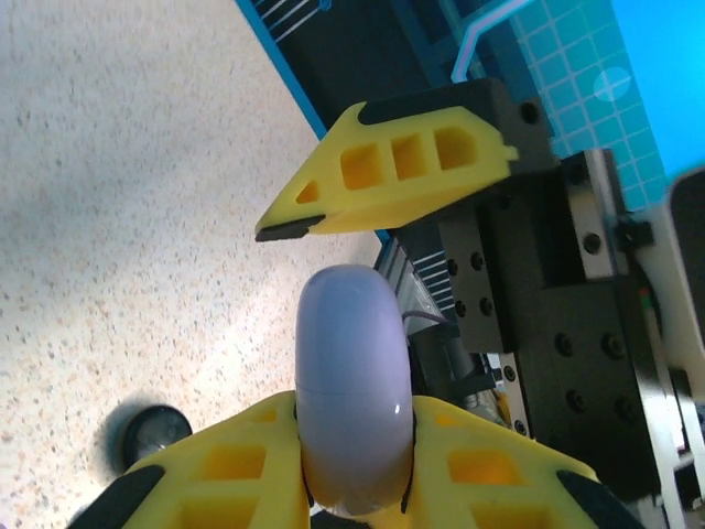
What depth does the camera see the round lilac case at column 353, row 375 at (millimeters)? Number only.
67
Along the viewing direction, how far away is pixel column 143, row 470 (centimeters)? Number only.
6.2
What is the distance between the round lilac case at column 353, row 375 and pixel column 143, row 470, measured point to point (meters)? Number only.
0.034
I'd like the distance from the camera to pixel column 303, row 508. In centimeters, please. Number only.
6.3
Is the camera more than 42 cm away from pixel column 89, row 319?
no
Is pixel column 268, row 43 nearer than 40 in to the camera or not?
yes
